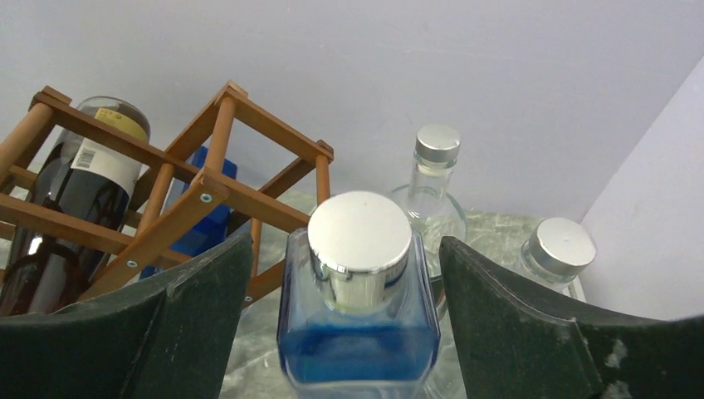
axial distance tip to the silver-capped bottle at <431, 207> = 11.6 cm
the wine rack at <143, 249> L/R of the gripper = left
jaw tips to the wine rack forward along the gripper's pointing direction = 6.3 cm
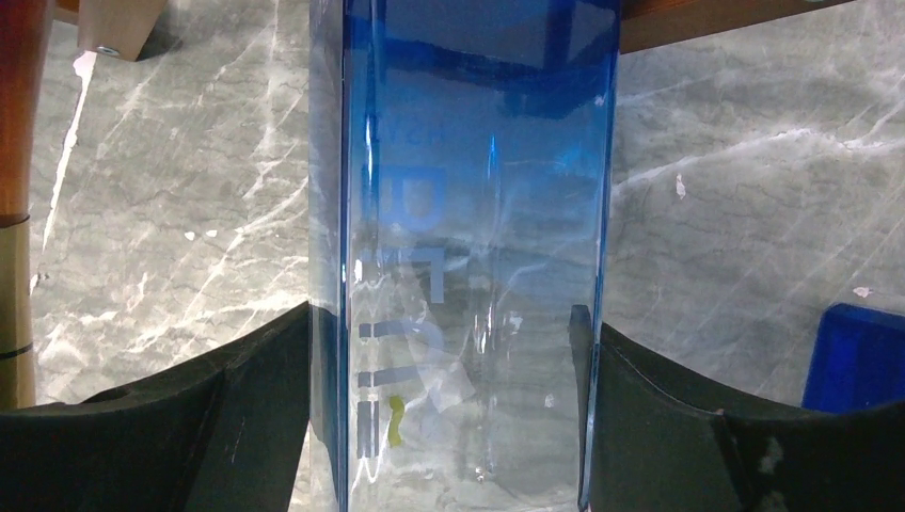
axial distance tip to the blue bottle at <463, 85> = 1.6 cm
